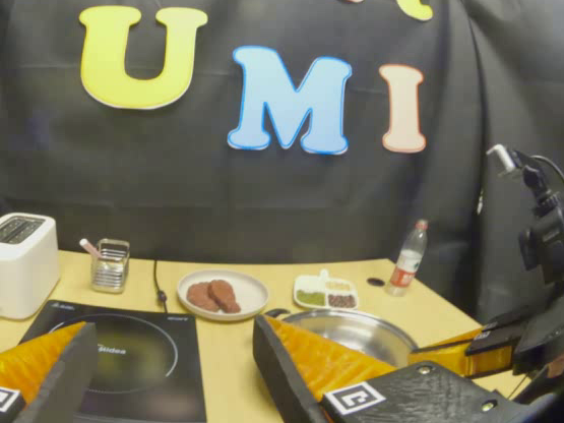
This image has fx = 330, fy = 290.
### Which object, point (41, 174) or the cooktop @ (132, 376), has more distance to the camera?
point (41, 174)

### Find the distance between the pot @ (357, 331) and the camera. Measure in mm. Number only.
646

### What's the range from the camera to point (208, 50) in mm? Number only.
760

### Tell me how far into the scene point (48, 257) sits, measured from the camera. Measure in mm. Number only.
560

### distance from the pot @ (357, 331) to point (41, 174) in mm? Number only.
916

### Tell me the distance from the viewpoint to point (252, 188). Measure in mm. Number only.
927

